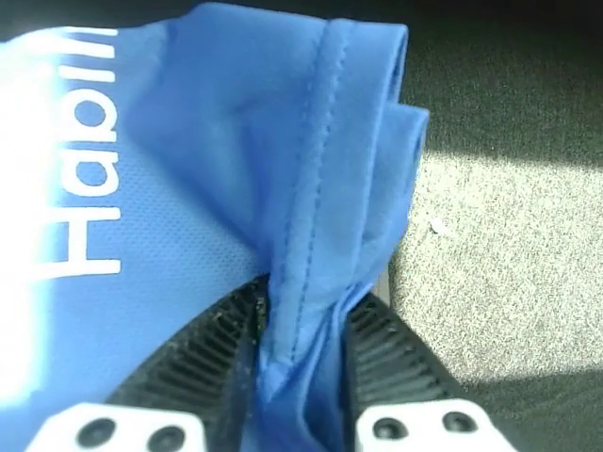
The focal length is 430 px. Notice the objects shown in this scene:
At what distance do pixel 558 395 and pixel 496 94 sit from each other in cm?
16.3

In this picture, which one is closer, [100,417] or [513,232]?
[100,417]

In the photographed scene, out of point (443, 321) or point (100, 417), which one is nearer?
point (100, 417)

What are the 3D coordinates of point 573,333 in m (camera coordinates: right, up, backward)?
(0.149, -0.061, -0.231)

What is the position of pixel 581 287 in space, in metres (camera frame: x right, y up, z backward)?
(0.155, -0.037, -0.234)

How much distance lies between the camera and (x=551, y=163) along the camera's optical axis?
0.236 meters

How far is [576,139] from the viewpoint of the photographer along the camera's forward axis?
24.3 centimetres

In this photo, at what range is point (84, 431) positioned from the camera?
0.072 m

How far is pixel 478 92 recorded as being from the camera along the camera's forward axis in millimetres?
227

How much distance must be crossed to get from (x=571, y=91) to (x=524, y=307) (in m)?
0.128

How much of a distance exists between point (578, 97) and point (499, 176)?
0.252ft

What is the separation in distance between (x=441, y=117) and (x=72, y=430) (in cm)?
20.4

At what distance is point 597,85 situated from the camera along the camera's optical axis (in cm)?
25.3

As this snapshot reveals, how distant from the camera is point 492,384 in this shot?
8.42 inches

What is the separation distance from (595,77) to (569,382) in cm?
17.7

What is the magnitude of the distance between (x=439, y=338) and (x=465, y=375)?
2.3 cm

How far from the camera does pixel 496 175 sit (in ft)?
0.737

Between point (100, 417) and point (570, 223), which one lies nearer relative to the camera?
point (100, 417)

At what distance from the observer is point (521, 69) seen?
9.34 inches

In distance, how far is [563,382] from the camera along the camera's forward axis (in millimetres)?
228

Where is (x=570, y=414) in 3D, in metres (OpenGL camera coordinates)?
(0.146, -0.104, -0.228)
